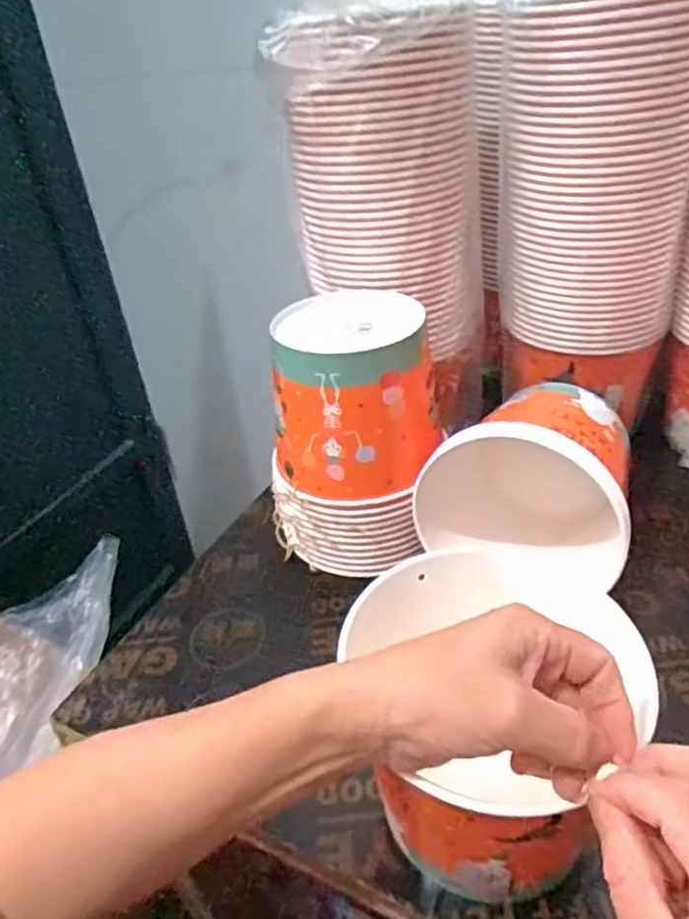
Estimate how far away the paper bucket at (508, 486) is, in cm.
55.8
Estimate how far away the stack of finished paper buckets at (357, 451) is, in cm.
59.4
